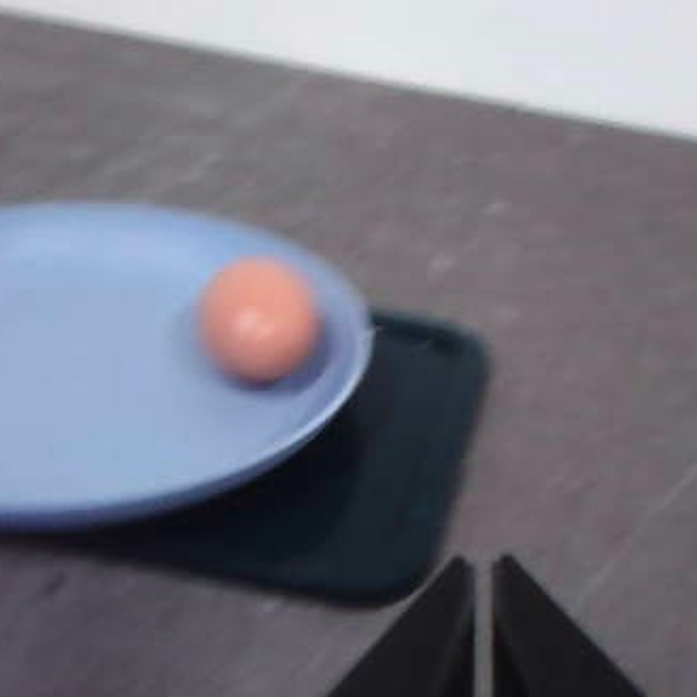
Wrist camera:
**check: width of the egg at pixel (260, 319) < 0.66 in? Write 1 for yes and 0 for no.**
0

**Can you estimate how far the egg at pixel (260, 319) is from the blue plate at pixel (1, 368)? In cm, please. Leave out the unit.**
9.7

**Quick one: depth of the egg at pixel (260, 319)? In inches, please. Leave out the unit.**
13.4

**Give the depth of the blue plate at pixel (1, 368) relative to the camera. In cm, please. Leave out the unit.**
34.9

